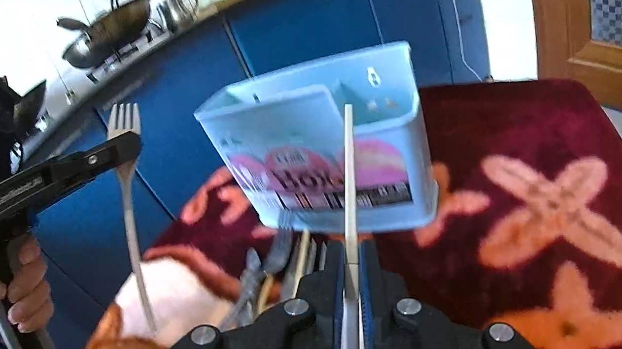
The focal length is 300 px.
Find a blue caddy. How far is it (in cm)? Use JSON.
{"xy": [317, 151], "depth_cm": 22.4}
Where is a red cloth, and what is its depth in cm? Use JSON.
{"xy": [545, 224], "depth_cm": 20.8}
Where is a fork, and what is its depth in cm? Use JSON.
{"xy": [127, 192], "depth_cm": 17.0}
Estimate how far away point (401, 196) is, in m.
0.241
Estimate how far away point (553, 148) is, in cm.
26.9
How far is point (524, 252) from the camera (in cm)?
19.5
